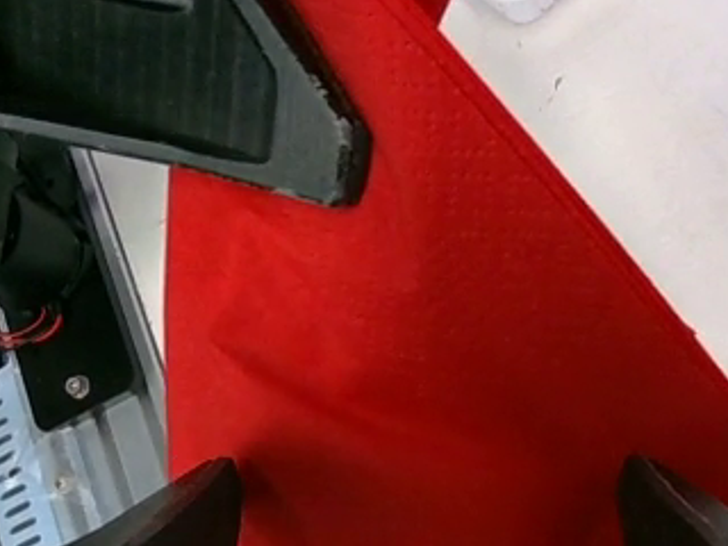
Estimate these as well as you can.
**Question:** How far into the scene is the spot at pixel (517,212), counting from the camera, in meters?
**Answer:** Close to 0.121 m.

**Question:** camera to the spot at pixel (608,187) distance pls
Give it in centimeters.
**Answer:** The spot at pixel (608,187) sits about 47.1 cm away.

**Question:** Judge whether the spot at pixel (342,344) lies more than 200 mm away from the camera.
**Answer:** no

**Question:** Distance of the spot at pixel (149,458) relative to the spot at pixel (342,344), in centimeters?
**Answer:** Approximately 39.8 cm.

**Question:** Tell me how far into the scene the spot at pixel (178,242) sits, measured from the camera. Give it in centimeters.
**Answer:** It's roughly 14.9 cm from the lens.

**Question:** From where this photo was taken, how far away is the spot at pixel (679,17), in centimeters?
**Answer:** Around 49.0 cm.

